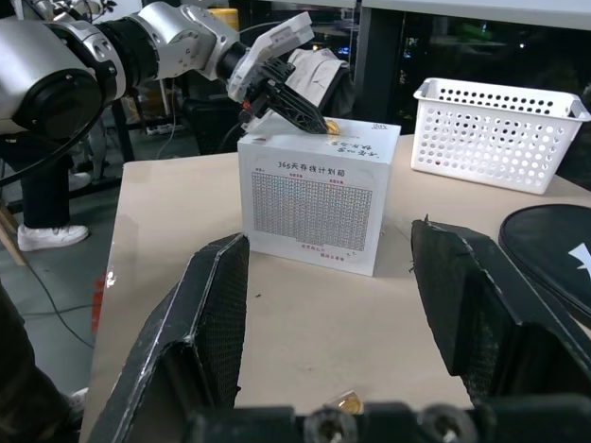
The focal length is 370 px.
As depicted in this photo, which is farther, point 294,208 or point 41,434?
point 41,434

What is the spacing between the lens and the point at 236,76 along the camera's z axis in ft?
1.295

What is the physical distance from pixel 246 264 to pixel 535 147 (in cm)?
59.4

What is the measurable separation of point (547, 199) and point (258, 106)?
19.08 inches

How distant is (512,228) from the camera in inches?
19.88

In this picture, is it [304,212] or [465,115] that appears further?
[465,115]

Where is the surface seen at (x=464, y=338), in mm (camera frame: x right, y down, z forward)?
(33, 23, 72)

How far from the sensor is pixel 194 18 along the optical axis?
375 millimetres

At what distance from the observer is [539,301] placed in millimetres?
63

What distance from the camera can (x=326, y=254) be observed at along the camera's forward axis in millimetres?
429

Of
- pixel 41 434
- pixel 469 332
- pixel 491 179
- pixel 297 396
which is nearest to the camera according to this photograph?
pixel 469 332

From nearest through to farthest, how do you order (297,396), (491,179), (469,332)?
(469,332)
(297,396)
(491,179)

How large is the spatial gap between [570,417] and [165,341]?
0.193ft

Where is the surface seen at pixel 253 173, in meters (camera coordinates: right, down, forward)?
(-0.047, -0.055, 0.423)

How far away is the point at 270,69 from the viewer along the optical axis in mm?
391

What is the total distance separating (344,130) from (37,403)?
886 millimetres

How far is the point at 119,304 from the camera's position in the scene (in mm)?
390

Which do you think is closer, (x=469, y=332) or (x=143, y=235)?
(x=469, y=332)

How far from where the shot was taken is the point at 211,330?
67 mm

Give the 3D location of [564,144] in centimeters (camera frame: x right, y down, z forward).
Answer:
(38.3, -11.1, 52.6)

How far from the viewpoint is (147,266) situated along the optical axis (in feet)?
1.454

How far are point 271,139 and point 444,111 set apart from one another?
329mm

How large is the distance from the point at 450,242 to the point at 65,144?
1.067ft
